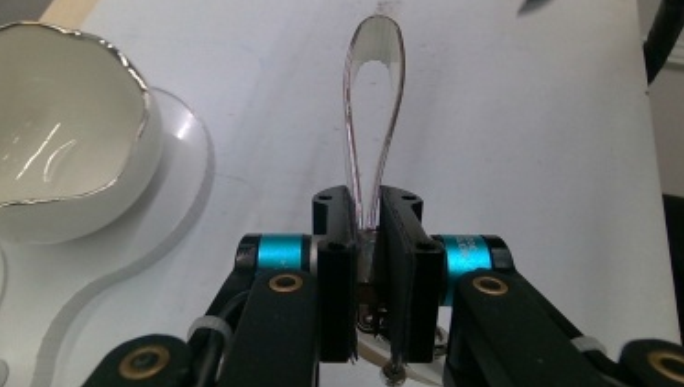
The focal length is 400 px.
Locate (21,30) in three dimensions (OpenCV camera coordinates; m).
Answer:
(-0.195, -0.099, 0.234)

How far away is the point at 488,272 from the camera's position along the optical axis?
0.251 ft

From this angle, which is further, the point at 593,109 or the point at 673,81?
the point at 673,81

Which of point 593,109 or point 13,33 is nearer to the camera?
point 13,33

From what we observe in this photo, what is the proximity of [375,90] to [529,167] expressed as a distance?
0.129 meters

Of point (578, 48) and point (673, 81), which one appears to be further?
point (673, 81)

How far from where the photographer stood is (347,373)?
0.762 feet

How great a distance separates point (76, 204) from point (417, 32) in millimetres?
292

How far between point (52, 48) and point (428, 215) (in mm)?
268

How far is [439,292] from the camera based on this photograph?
7.8 cm

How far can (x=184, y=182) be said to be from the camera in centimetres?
28.1

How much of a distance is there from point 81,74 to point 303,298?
0.273m

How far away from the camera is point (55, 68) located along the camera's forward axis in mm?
255

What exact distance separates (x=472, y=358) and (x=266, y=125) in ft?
0.893

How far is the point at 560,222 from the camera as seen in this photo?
0.267 metres

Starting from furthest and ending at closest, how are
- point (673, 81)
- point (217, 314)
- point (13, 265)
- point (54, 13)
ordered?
point (673, 81) → point (54, 13) → point (13, 265) → point (217, 314)

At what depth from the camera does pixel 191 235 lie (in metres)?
0.277

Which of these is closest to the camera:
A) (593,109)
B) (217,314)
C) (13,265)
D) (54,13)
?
(217,314)

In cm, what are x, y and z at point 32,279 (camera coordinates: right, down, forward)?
(-20.8, 5.8, 25.5)

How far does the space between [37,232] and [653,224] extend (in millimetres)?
374

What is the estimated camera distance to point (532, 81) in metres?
0.320

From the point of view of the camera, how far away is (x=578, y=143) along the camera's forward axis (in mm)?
293

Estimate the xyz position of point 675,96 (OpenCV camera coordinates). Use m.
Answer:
(0.866, -0.252, 1.073)
